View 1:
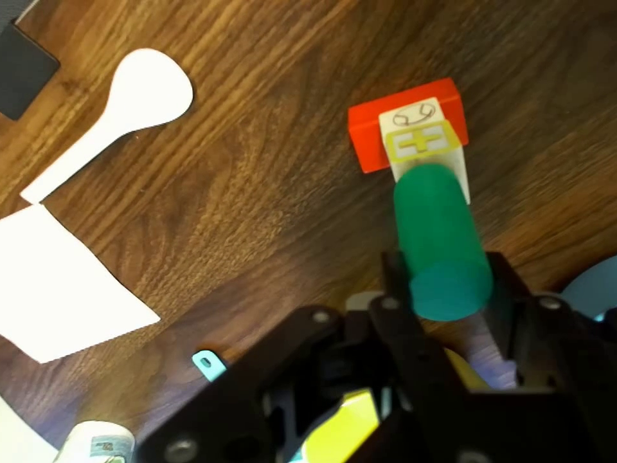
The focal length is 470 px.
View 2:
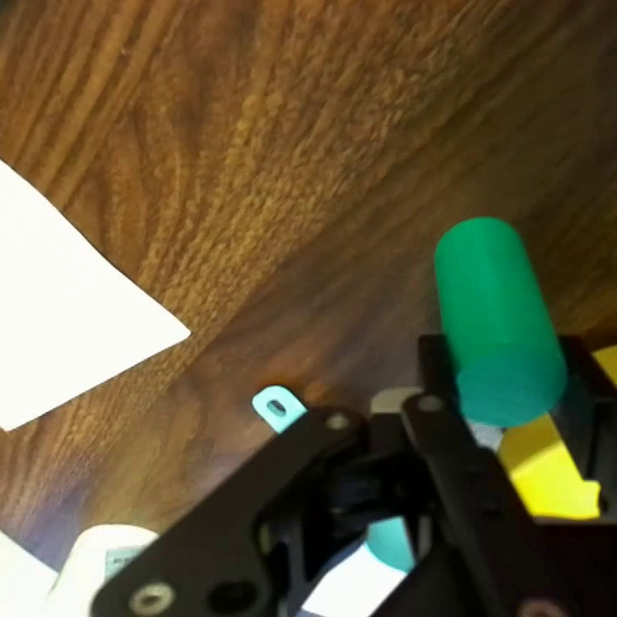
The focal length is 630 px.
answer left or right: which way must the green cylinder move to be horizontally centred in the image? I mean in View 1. left
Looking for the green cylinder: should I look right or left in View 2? right
